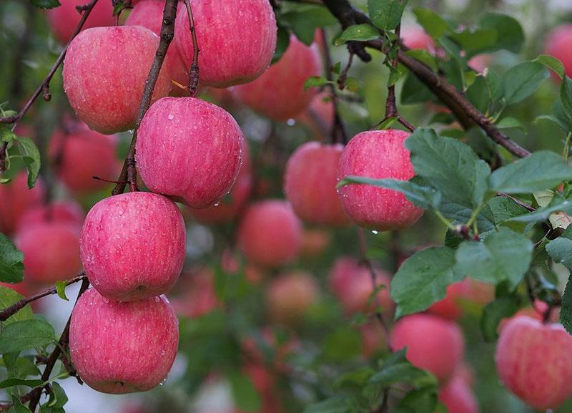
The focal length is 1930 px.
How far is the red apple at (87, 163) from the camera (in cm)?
219.0
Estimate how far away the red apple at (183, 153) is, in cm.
142.5
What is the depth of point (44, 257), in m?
1.97
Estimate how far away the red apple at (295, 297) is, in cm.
307.0
